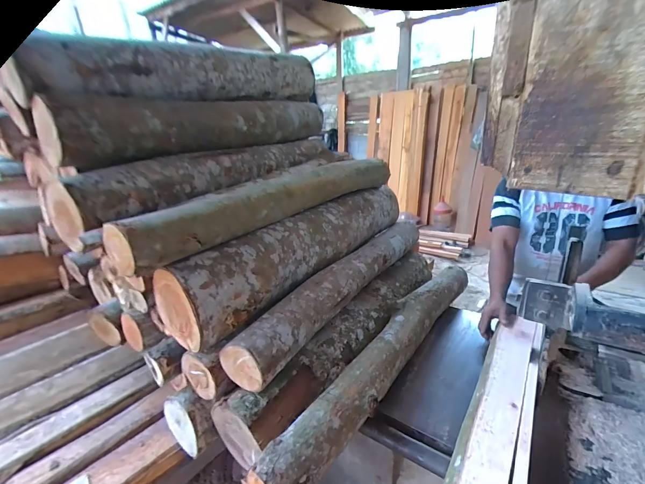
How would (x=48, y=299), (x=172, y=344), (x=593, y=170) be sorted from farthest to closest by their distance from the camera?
(x=48, y=299) > (x=172, y=344) > (x=593, y=170)

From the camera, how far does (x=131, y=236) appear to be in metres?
0.622

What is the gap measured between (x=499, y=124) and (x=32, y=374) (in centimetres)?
156.9

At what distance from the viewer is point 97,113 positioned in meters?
0.769

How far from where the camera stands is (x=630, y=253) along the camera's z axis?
3.752 feet

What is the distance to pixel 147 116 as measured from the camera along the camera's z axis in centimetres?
85.5

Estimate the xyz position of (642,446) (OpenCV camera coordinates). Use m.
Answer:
(0.752, 0.480, 0.745)

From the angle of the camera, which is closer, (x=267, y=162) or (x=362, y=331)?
(x=362, y=331)

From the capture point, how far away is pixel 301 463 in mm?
619

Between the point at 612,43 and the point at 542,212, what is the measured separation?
1.107 meters

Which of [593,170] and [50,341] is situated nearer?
[593,170]

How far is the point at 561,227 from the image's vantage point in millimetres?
1224

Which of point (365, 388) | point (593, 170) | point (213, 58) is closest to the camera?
point (593, 170)

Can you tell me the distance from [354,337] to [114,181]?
813 mm

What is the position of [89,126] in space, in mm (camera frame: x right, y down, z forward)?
(-558, -276, 758)

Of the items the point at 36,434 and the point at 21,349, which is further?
the point at 21,349

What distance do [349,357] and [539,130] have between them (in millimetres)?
797

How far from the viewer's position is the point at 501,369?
876 millimetres

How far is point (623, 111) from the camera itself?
12.35 inches

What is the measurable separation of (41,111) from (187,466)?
1.006 meters

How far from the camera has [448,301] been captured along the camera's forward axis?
4.045 feet

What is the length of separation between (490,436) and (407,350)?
315mm

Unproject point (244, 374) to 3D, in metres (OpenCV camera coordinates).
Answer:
(-0.188, 0.321, 0.768)
